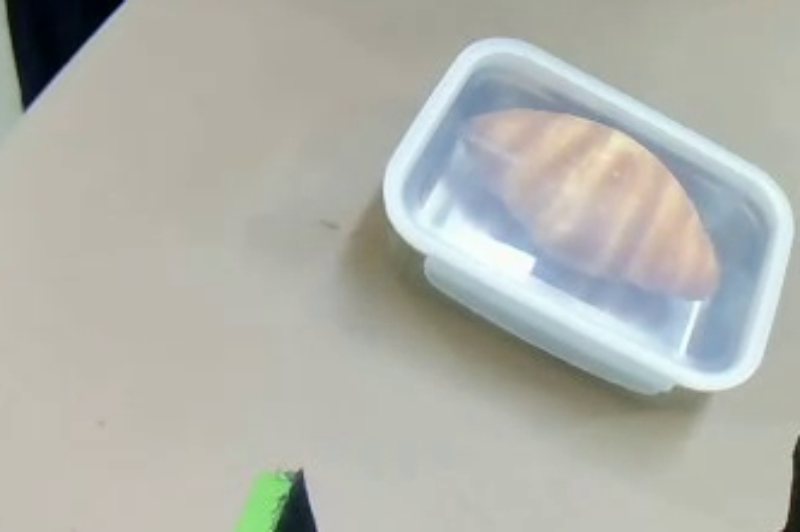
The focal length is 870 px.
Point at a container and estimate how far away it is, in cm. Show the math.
Pixel: (502, 215)
Edge pixels: (410, 128), (769, 321)
Apparent span = sqrt((769 - 410)**2 + (321 - 128)**2) = 408 px
True span ~ 19.1 cm
Distance from the camera = focal length * true span / apparent span = 870 * 19.1 / 408 = 40.7 cm
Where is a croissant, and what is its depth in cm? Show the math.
Pixel: (606, 208)
Edge pixels: (467, 135), (717, 260)
Apparent span = sqrt((717 - 467)**2 + (260 - 135)**2) = 280 px
True span ~ 14.0 cm
Distance from the camera = focal length * true span / apparent span = 870 * 14.0 / 280 = 43.5 cm
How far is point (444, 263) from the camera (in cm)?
37.5
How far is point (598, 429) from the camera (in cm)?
41.5
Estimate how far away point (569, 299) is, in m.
0.383
